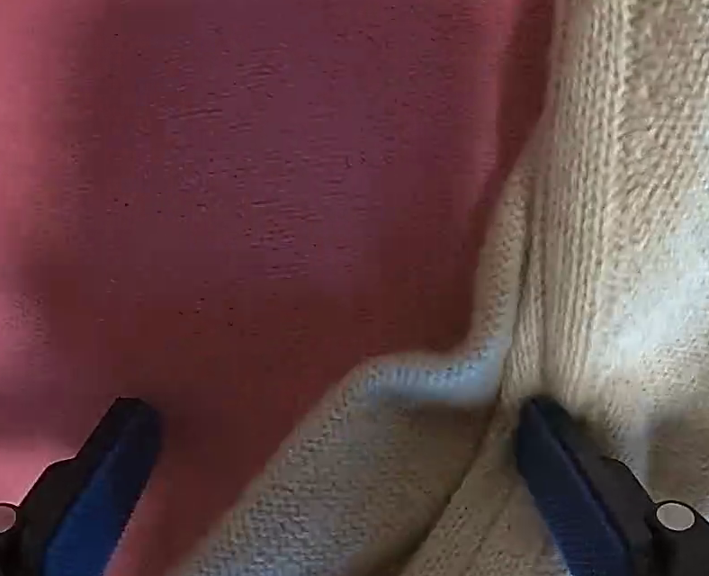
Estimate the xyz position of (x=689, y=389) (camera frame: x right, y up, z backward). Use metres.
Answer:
(0.068, -0.021, -0.096)

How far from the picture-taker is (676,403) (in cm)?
9.8

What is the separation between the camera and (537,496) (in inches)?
3.76

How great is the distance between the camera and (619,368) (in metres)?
0.095

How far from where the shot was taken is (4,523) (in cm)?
6.7

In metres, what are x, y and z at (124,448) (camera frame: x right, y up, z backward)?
(-0.043, -0.031, -0.096)

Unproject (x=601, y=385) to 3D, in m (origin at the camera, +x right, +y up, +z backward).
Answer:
(0.046, -0.019, -0.096)

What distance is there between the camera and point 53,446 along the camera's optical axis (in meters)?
0.104

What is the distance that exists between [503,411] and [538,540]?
2.7 cm

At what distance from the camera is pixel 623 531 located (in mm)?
70

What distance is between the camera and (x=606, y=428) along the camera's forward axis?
99 mm

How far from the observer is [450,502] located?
0.103 metres

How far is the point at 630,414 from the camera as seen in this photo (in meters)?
0.099

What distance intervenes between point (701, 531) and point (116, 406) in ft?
0.356
